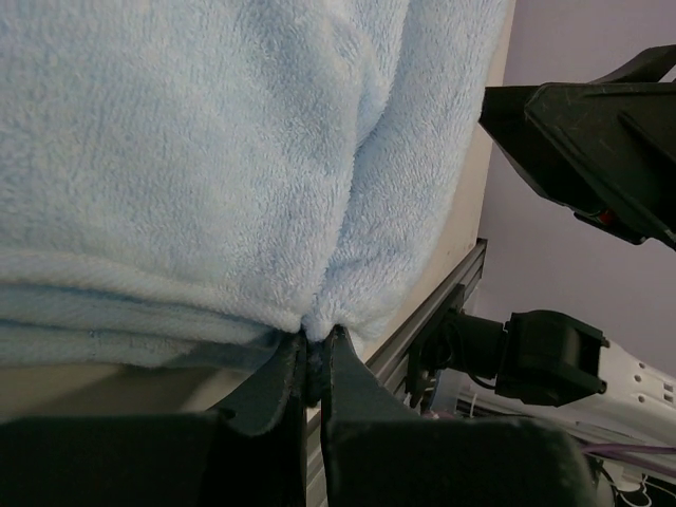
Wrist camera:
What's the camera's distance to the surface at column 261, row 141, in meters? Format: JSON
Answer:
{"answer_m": 0.111}
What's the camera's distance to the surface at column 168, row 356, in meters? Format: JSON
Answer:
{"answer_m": 0.115}
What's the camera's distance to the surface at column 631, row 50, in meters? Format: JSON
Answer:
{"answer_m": 0.555}
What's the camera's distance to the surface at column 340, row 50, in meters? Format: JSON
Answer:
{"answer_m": 0.114}
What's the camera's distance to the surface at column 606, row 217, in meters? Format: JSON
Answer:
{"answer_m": 0.210}
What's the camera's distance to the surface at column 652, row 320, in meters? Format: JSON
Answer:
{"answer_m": 0.629}
